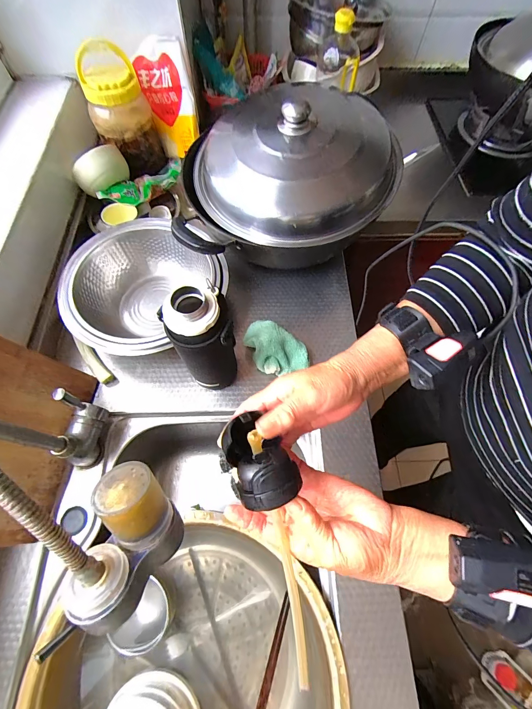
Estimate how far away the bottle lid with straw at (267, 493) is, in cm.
27.6
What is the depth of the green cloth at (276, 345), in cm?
53.9
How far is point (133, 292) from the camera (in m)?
0.51
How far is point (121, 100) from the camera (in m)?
0.58
